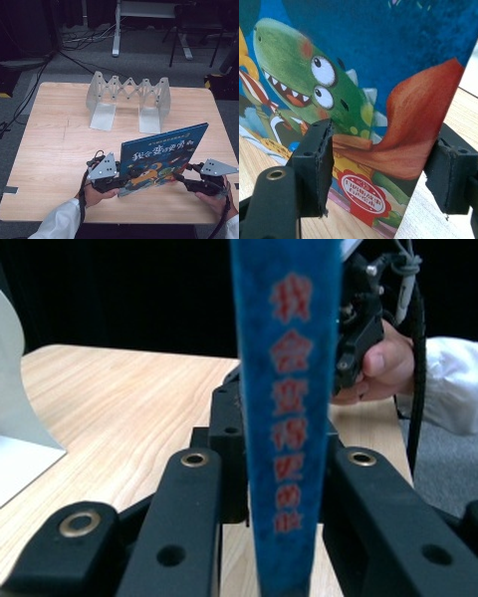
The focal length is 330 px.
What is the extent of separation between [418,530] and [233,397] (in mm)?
74

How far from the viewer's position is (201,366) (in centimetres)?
50.4

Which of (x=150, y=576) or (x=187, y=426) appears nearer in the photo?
(x=150, y=576)

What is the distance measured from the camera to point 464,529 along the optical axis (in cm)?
6.2

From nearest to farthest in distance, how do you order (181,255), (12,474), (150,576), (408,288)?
(150,576) → (408,288) → (12,474) → (181,255)

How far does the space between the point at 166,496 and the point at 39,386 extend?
1.570 feet

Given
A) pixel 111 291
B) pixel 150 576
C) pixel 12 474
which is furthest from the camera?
pixel 111 291

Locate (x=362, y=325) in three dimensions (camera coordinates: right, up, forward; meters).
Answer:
(0.091, 0.068, 0.239)

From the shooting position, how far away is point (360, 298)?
0.782 feet

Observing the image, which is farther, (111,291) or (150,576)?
(111,291)

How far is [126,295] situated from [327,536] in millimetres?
1154

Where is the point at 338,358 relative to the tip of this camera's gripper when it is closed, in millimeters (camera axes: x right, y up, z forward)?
(64, 45, 128)

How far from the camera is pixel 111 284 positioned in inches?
42.77

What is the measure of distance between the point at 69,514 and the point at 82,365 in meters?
0.518

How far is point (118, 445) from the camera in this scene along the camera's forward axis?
0.334 m

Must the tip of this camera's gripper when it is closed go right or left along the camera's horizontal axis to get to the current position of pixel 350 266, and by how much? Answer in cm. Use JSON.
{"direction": "right", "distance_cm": 6.8}

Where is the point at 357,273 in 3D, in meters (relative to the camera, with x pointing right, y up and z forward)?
(0.083, 0.101, 0.227)

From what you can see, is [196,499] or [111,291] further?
[111,291]

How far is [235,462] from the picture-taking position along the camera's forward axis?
8.8 centimetres

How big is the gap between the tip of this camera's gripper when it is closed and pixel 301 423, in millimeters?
62

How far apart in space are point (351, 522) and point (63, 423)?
38.0 cm

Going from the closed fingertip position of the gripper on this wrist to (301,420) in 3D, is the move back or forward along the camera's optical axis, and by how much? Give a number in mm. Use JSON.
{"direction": "back", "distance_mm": 63}

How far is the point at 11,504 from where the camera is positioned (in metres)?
0.267

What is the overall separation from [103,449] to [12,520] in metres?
0.098

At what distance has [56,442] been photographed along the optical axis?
324mm

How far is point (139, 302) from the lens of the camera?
3.482 ft

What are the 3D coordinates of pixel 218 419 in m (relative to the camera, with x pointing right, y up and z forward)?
(-0.006, 0.000, 0.097)
